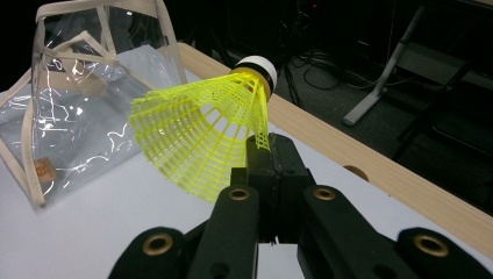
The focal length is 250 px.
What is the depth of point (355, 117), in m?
1.433
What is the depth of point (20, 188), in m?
0.329
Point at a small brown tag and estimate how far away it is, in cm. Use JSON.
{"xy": [45, 170], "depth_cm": 32.1}
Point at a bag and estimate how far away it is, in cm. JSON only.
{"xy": [105, 41], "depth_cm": 42.3}
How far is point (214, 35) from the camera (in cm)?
155.0
